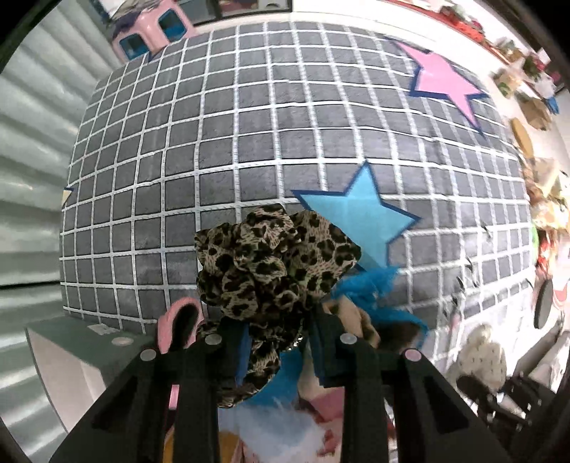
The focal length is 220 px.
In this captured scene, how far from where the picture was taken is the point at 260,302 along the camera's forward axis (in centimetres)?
8.8

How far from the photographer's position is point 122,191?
197 mm

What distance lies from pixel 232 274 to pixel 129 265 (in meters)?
0.17

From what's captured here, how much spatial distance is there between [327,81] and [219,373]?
276 millimetres

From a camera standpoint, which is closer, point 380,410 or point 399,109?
point 380,410

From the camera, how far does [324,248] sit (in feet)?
0.33

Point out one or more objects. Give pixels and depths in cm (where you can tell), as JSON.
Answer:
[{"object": "pink star", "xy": [445, 81]}, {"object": "blue star", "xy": [360, 217], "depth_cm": 18.6}, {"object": "leopard-print fabric scrunchie", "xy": [274, 260], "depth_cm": 9.2}, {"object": "white grid", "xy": [249, 124], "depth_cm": 19.6}]

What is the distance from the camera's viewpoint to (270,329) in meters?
0.09

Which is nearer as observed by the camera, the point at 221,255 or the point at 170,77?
the point at 221,255

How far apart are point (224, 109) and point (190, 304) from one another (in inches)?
7.82

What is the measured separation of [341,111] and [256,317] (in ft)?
0.70

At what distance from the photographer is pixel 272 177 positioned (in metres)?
0.19

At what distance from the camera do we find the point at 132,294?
18.8 centimetres

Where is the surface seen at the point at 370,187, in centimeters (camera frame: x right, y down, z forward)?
(8.4, -5.1, 18.7)

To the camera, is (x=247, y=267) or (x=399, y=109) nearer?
(x=247, y=267)

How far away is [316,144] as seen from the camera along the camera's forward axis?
0.19 meters

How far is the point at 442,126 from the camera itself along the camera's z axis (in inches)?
7.35

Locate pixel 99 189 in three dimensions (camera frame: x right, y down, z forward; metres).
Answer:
(-0.225, -0.067, 0.199)
